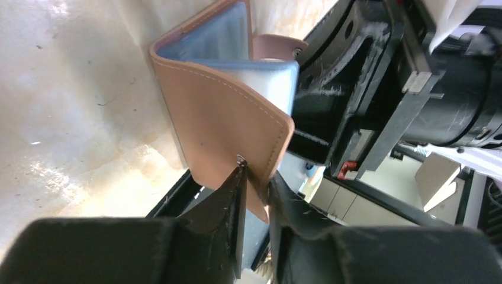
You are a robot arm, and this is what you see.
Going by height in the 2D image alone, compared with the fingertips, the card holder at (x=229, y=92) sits higher.
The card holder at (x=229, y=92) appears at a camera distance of 0.106m.
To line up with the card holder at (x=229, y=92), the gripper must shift left.
